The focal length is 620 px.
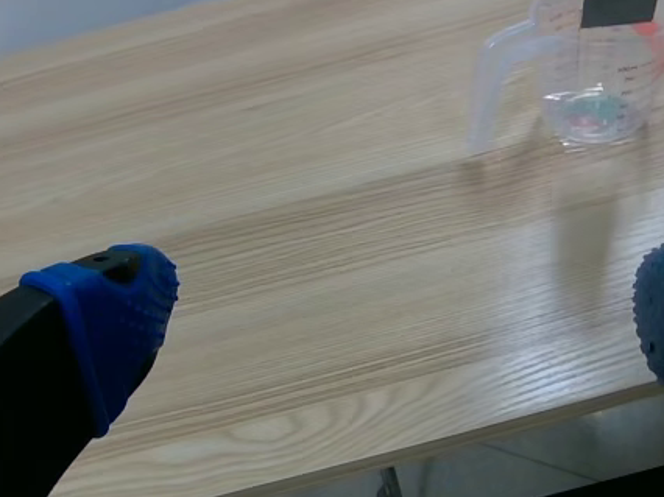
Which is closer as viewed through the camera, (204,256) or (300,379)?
(300,379)

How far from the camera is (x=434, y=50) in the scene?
1.770 ft

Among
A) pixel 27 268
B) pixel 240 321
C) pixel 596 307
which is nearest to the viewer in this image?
pixel 596 307

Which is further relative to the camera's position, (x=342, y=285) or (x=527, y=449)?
(x=527, y=449)

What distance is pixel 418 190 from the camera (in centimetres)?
42.0

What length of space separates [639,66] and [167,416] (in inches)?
13.53

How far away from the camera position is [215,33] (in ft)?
2.131

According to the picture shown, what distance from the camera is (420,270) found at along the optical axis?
37.2 centimetres

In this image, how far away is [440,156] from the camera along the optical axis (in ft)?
1.442

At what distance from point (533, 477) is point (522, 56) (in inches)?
31.33

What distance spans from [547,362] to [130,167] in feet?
1.191

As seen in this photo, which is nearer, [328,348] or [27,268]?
[328,348]

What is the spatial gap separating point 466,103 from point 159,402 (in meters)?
0.313

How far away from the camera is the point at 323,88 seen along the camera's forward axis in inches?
21.01

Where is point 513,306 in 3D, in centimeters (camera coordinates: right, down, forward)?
(10.2, 3.2, 34.0)

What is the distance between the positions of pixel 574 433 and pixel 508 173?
29.55 inches

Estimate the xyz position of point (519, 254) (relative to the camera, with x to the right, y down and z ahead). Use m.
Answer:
(0.113, 0.004, 0.364)

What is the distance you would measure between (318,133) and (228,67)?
0.525 feet

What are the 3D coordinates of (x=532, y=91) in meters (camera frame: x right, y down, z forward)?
(0.156, -0.123, 0.470)

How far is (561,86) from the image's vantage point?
1.282 feet

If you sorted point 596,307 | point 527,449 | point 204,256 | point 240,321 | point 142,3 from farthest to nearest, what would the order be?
1. point 527,449
2. point 142,3
3. point 204,256
4. point 240,321
5. point 596,307

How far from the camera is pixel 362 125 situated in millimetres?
484

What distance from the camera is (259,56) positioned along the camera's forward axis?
59.6 centimetres
